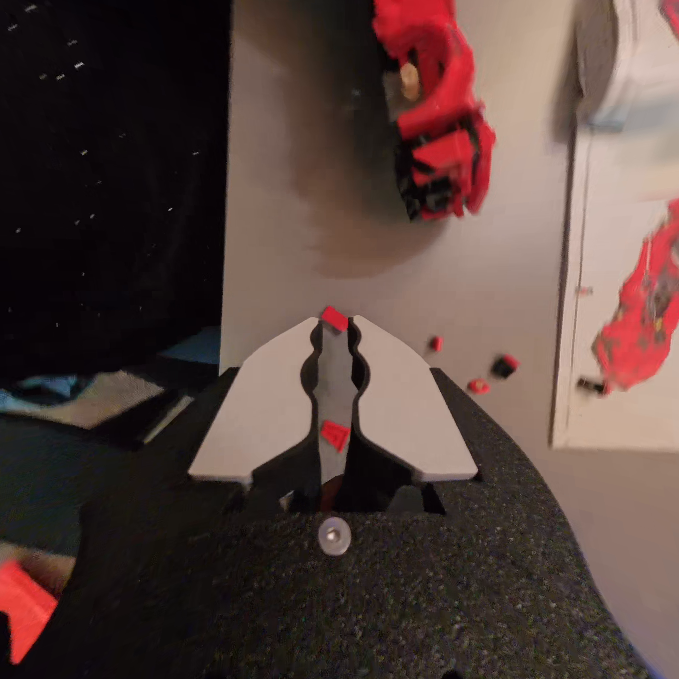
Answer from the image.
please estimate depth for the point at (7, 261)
roughly 14.3 cm
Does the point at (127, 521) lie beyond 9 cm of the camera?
no
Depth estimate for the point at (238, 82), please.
roughly 15.7 cm
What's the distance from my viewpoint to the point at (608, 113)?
roughly 14.6 cm
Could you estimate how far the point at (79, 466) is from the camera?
roughly 20.8 cm
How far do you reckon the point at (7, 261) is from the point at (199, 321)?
roughly 13.4 cm
